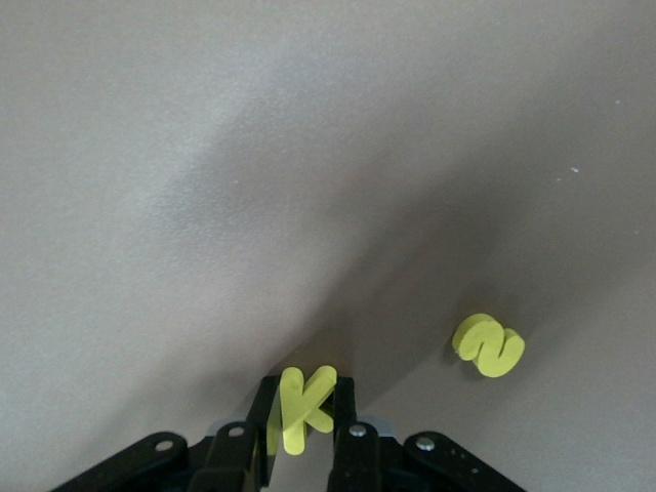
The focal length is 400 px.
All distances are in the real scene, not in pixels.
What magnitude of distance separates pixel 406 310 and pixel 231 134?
93 millimetres

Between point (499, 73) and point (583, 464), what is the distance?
0.551ft

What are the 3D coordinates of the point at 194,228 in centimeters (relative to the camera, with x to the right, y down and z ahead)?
(-5.0, -0.8, 14.6)

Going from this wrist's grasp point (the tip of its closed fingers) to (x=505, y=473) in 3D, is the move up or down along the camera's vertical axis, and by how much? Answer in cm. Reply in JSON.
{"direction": "down", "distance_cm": 3.5}

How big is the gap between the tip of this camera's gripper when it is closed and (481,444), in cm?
7.7

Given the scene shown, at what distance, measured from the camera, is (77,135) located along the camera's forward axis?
13.8cm

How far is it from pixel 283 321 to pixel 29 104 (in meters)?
0.117

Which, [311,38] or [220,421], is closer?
[311,38]

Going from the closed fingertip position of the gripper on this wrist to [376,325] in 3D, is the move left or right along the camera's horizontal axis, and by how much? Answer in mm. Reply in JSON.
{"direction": "right", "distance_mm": 28}

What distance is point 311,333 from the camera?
156 millimetres

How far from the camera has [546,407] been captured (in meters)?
0.166

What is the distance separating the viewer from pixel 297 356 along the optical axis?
0.516 feet

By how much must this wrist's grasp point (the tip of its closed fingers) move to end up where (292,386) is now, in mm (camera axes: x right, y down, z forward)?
(-4, -10, -12)

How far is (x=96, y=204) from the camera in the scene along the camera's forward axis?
14.3 centimetres

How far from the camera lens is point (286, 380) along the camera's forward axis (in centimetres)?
15.3

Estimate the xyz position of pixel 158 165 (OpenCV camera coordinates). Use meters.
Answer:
(-0.062, -0.030, 0.141)

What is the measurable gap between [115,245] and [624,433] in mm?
223

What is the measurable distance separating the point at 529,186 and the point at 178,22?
13.7cm

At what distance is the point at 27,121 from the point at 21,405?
0.360 feet

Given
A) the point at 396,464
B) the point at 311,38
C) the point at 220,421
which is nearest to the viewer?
the point at 396,464

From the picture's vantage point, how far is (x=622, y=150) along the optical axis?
0.147 metres

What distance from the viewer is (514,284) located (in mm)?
155

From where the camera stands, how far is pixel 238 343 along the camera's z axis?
0.155 meters

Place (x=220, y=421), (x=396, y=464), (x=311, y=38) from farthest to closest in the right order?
(x=220, y=421) → (x=311, y=38) → (x=396, y=464)

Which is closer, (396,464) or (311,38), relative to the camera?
(396,464)

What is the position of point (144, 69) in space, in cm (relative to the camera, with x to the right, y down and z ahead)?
(-6.4, -6.2, 13.5)
